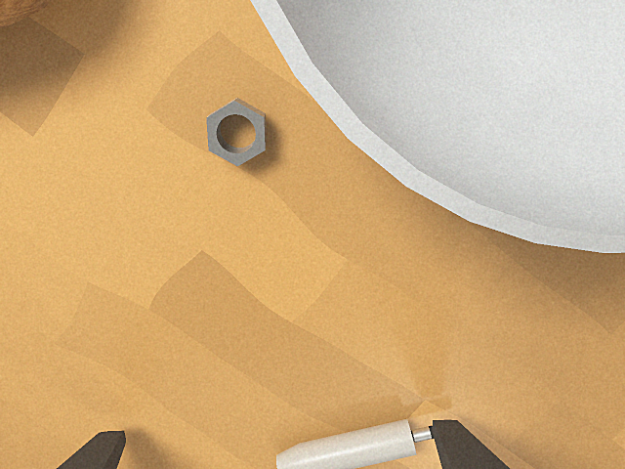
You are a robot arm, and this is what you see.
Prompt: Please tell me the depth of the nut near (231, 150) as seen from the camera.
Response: 0.126 metres

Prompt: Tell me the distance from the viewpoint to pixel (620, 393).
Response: 0.159 metres

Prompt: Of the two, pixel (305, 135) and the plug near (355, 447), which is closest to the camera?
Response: pixel (305, 135)

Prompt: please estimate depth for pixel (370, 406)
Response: 0.158 metres

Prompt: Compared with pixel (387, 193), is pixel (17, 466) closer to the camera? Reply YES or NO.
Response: NO

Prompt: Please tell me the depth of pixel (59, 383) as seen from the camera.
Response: 0.152 metres

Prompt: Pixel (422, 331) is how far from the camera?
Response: 0.150 metres

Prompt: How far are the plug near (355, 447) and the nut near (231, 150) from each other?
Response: 0.088 metres

